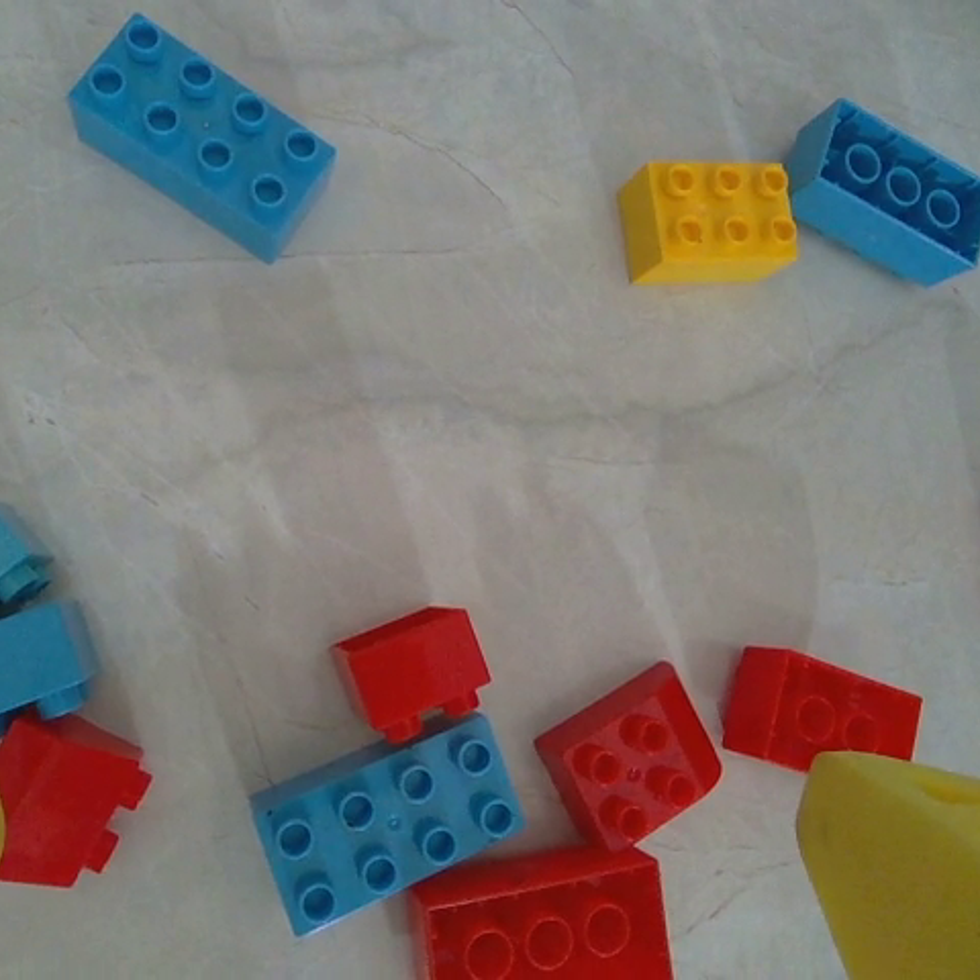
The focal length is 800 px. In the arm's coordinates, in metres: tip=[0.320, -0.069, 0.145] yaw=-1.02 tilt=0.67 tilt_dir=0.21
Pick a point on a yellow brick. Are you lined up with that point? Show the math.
Yellow brick: at (701, 223)
Going straight down, the gripper lands at: (277, 703)
Error right in the picture: about 0.119 m
Error up in the picture: about 0.136 m
Picture right, in the arm's axes = (cos(yaw), sin(yaw)) = (cos(-1.02), sin(-1.02)) = (0.523, -0.852)
Picture up, in the arm's axes = (-sin(yaw), cos(yaw)) = (0.852, 0.523)
Move = error right * picture right + error up * picture up = 0.119 * (0.523, -0.852) + 0.136 * (0.852, 0.523) = (0.178, -0.030) m
Target = tip + move = (0.320, -0.069) + (0.178, -0.030) = (0.498, -0.099) m
Distance to move = sqrt(0.178^2 + (-0.030)^2) = 0.181 m
Lined up (within 0.02 m)? 0.181 >= 0.02, so no
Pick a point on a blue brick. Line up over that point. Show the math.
Blue brick: at (156, 107)
Going straight down, the gripper lands at: (277, 703)
Error right in the picture: about -0.037 m
Error up in the picture: about 0.150 m
Picture right, in the arm's axes = (cos(yaw), sin(yaw)) = (cos(-1.02), sin(-1.02)) = (0.523, -0.852)
Picture up, in the arm's axes = (-sin(yaw), cos(yaw)) = (0.852, 0.523)
Move = error right * picture right + error up * picture up = -0.037 * (0.523, -0.852) + 0.150 * (0.852, 0.523) = (0.108, 0.110) m
Target = tip + move = (0.320, -0.069) + (0.108, 0.110) = (0.428, 0.041) m
Distance to move = sqrt(0.108^2 + 0.110^2) = 0.154 m
Lined up before moving (within 0.02 m)? 0.154 >= 0.02, so no
